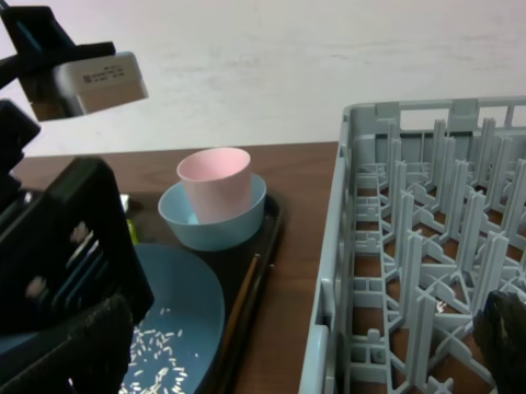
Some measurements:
(1) which way to slide the pink cup so it lines up with the gripper, left or right in the photo?
Solution: right
(2) Is the light blue bowl near (218, 235) right of the claw?
Solution: no
(3) Starting at the pink cup in the picture, would you move down or up to reach the light blue bowl near (218, 235)?
Solution: down
